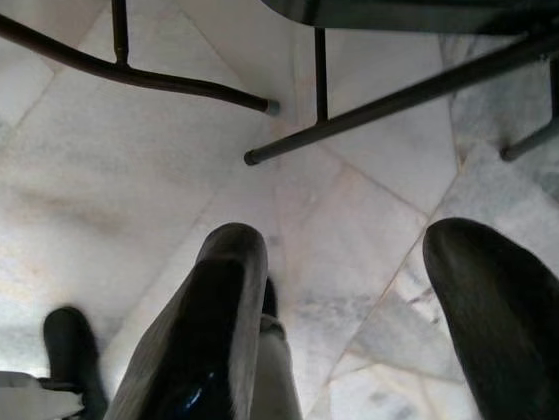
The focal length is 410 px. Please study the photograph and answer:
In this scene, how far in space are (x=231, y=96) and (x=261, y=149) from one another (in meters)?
0.089

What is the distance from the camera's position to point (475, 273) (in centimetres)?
7.8

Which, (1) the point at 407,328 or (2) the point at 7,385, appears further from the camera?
(1) the point at 407,328

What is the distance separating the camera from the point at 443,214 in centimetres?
66.7

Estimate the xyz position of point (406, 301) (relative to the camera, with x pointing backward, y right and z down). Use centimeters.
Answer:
(-65.2, 20.7, 14.9)

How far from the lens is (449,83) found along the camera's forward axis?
1.245ft

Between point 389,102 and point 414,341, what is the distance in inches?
16.09

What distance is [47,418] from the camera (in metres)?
0.484

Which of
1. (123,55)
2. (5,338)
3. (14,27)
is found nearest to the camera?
(14,27)

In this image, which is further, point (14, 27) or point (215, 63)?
point (215, 63)

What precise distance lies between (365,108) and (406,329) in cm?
38.2

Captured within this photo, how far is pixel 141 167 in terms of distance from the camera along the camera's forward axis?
65.5 cm

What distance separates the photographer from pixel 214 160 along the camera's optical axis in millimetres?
658

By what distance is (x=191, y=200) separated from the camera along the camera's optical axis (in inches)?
25.72

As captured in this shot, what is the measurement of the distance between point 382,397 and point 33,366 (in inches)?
21.76

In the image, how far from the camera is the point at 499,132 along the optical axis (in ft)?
2.223

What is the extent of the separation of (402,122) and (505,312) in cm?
64.7

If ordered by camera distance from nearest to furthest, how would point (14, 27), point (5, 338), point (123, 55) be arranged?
point (14, 27)
point (123, 55)
point (5, 338)

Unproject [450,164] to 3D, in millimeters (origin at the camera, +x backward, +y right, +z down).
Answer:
(-672, 286, -76)

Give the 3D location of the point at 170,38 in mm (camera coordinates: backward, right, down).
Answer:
(-671, -179, -282)

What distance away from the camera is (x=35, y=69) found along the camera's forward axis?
26.15 inches

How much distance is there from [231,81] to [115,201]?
27.0 centimetres

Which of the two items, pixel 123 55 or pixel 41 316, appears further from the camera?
pixel 41 316
